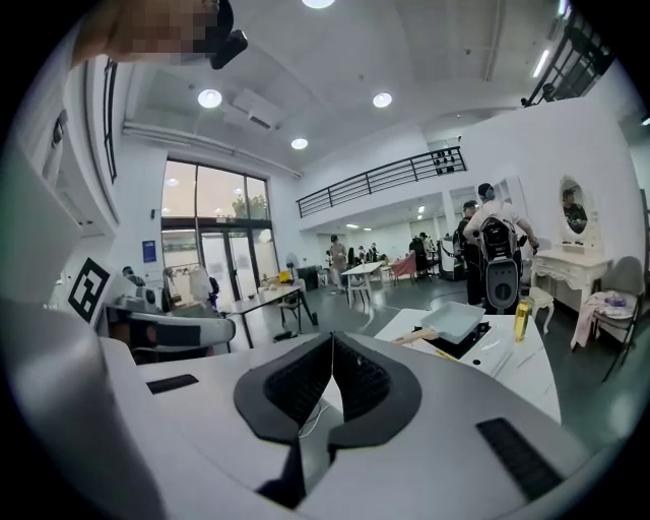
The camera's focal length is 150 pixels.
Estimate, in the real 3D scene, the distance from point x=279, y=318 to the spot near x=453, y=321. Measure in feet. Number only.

10.4

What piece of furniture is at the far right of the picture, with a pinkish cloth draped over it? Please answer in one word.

Chair

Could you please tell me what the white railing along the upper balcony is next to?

The balcony railing is black, not white.

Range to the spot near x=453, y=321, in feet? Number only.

1.6

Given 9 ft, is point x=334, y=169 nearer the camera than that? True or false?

false

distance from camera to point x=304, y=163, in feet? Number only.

18.0

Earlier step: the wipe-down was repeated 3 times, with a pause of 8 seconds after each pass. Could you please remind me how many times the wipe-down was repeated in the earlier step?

The wipe-down was repeated 3 times.

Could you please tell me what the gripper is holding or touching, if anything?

The gripper does not appear to be holding or touching anything.

